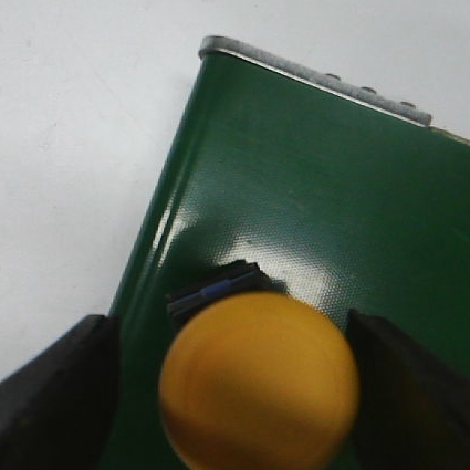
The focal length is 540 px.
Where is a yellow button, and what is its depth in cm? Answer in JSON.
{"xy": [259, 378], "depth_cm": 10.6}
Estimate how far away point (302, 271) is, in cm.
17.8
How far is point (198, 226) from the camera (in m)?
0.177
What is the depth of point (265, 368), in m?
0.106
